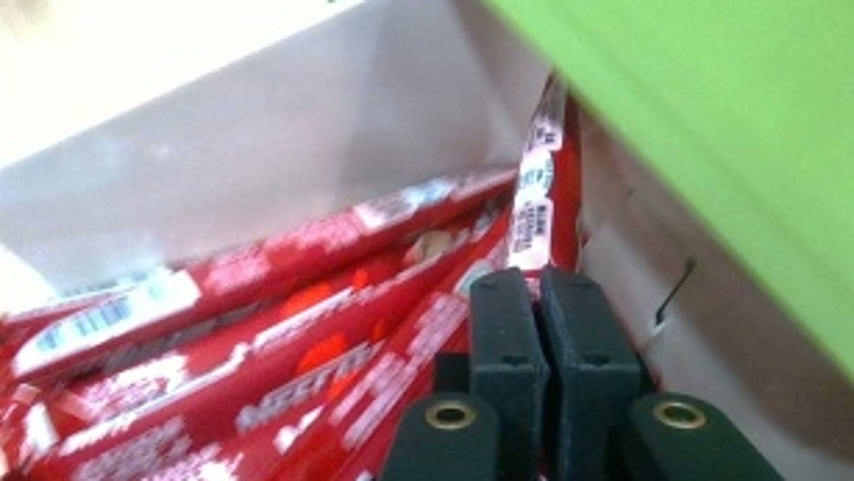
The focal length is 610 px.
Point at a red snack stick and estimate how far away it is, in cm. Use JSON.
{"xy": [260, 271], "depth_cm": 14.1}
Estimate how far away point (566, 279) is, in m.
0.099
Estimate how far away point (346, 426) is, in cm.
11.9
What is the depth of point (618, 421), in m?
0.077
